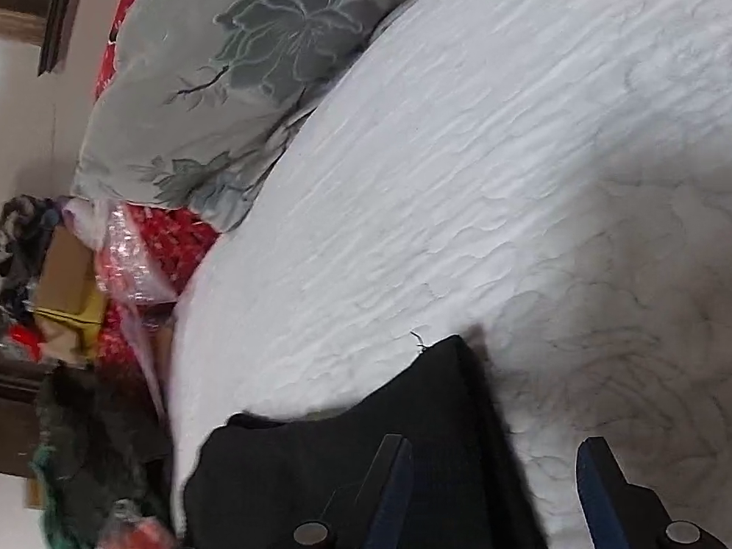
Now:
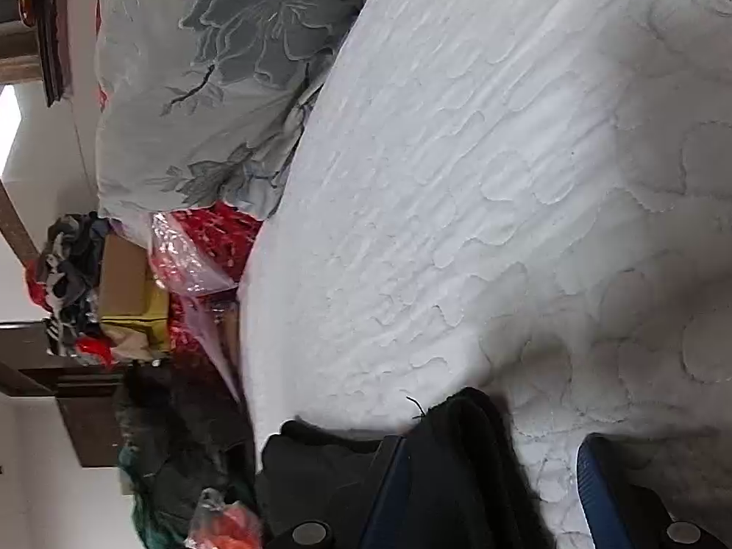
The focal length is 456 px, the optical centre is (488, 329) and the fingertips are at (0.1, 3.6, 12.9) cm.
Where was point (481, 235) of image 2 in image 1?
[476, 224]
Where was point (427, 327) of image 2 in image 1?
[412, 302]
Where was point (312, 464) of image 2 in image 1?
[273, 448]
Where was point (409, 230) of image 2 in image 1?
[404, 225]
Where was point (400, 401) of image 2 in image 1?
[374, 371]
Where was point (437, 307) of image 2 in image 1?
[426, 284]
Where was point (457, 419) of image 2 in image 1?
[460, 371]
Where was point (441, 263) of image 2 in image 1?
[435, 248]
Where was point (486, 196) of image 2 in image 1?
[484, 195]
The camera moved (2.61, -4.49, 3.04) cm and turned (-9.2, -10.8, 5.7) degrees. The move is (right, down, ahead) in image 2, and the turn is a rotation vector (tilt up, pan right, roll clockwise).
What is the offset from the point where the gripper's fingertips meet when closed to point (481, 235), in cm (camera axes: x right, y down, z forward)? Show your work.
In image 1: (476, 224)
Lens distortion: small
Without the rotation = (476, 224) rotated by (9.2, 10.8, -5.7) degrees = (549, 139)
Shift in y = 139 − 235 = -96 px
Pixels from centre = 139 − 329 = -190 px
Depth = (focal length × move down − pixels from centre × move ahead) ÷ shift = (456 × (-4.49) − (-190) × 3.04) ÷ (-96) = (-2047.44 − (-577.6)) ÷ (-96) = -1469.84 ÷ (-96) = 15.3 cm
Right of the camera = (x − centre x) × depth ÷ focal length = (481 − 488) × 15.3 ÷ 456 = -0.2 cm
Down from the camera = (y − centre y) × depth ÷ focal length = (235 − 329) × 15.3 ÷ 456 = -3.2 cm
Offset = (right, down, depth) − fingertips = (-0.2, -3.2, 15.3) − (0.1, 3.6, 12.9) = (-0.3, -6.8, 2.4) cm
Between the fingers? no
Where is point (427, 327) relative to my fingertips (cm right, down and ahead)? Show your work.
In image 1: (412, 302)
Lens distortion: small
Without the rotation = (412, 302) rotated by (9.2, 10.8, -5.7) degrees = (492, 232)
Shift in y = 232 − 327 = -95 px
Pixels from centre = 232 − 329 = -97 px
Depth = (focal length × move down − pixels from centre × move ahead) ÷ shift = (456 × (-4.49) − (-97) × 3.04) ÷ (-95) = (-2047.44 − (-294.88)) ÷ (-95) = -1752.56 ÷ (-95) = 18.4 cm
Right of the camera = (x − centre x) × depth ÷ focal length = (427 − 488) × 18.4 ÷ 456 = -2.5 cm
Down from the camera = (y − centre y) × depth ÷ focal length = (327 − 329) × 18.4 ÷ 456 = -0.1 cm
Offset = (right, down, depth) − fingertips = (-2.5, -0.1, 18.4) − (0.1, 3.6, 12.9) = (-2.6, -3.7, 5.5) cm
Between the fingers? no
